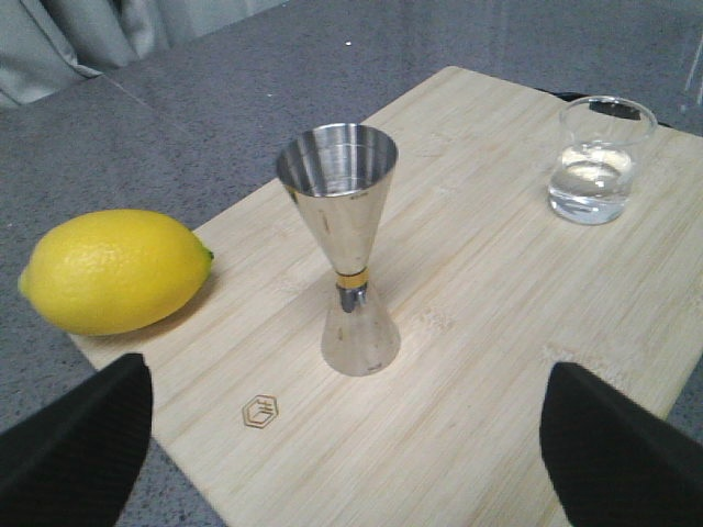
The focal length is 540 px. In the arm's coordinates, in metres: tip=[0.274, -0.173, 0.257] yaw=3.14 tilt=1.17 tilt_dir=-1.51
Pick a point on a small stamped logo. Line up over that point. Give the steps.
Small stamped logo: pixel (259, 413)
Going straight down, the gripper lands: below the picture
Gap right in the picture ≈ -0.058 m
Gap up in the picture ≈ 0.069 m
Picture right, in the arm's axes = (cos(yaw), sin(yaw)) = (cos(3.14), sin(3.14)) = (-1.000, 0.002)
Picture up, in the arm's axes = (-sin(yaw), cos(yaw)) = (-0.002, -1.000)
Move = gap right × picture right + gap up × picture up = -0.058 × (-1.000, 0.002) + 0.069 × (-0.002, -1.000) = (0.058, -0.069) m
Goal = tip + move = (0.274, -0.173) + (0.058, -0.069) = (0.332, -0.242) m
Length of the move = √(0.058² + (-0.069)²) = 0.090 m
Lined up before the move (within 0.02 m)? 0.090 ≥ 0.02, so no
